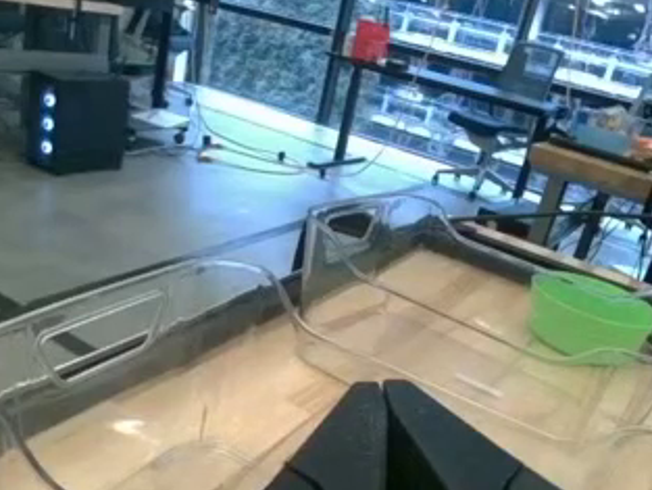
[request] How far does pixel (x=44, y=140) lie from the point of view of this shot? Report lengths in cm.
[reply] 352
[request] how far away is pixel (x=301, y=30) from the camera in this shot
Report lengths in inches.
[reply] 196
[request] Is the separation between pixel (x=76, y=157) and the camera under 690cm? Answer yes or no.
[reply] Yes.
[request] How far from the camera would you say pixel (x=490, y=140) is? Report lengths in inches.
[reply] 173
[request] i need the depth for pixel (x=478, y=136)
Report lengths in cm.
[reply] 445
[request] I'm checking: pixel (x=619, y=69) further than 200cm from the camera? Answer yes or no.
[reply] Yes.
